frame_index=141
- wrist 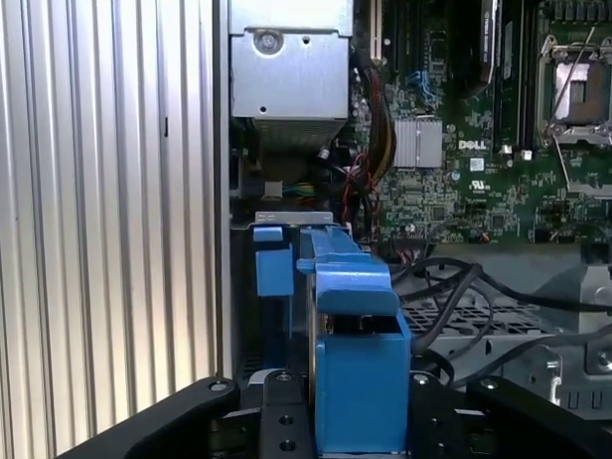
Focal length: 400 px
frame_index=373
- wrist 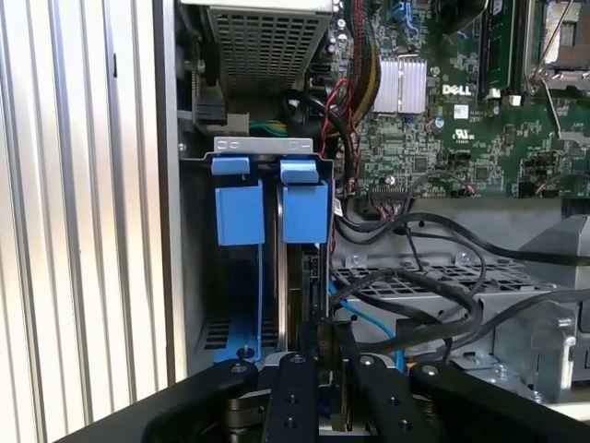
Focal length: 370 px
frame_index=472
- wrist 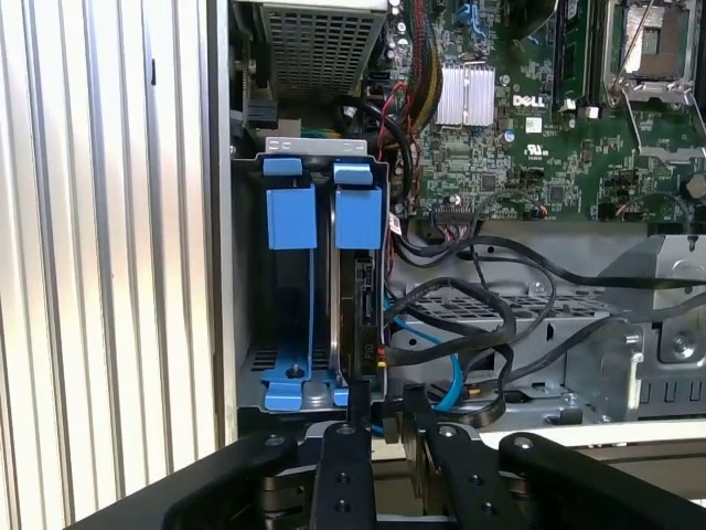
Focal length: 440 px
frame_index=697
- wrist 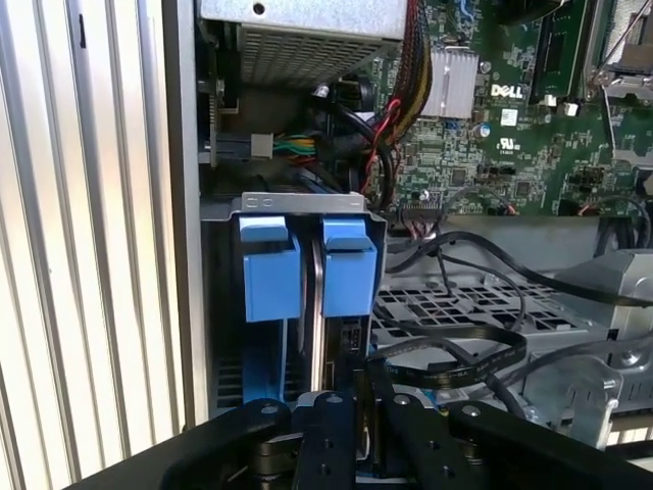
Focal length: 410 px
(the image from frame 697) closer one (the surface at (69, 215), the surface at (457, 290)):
the surface at (69, 215)
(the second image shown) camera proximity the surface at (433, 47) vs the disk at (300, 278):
the disk at (300, 278)
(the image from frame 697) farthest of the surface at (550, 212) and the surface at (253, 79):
the surface at (550, 212)
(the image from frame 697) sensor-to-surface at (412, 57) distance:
20.4 cm
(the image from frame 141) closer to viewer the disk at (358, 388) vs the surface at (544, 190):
the disk at (358, 388)
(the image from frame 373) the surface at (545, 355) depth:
20.5 cm
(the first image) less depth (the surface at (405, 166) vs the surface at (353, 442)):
the surface at (353, 442)
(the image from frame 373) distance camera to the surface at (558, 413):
8.0 cm
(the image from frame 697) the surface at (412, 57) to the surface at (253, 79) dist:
8.8 cm
